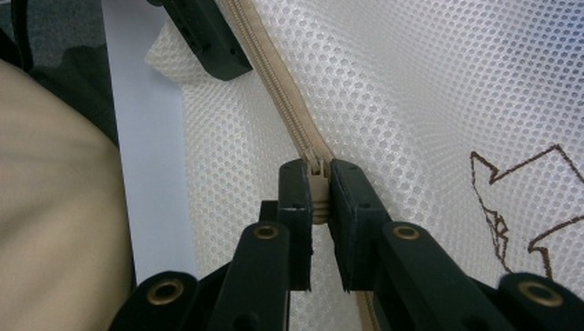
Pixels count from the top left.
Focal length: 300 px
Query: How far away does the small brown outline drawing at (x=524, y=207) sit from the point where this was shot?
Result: 0.142 m
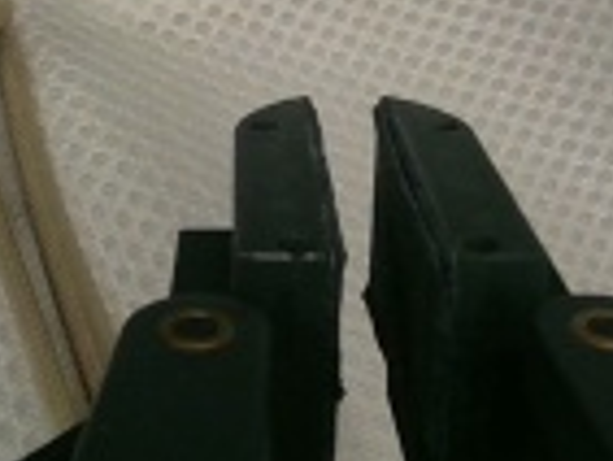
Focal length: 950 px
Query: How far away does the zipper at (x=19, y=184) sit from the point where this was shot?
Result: 0.149 m
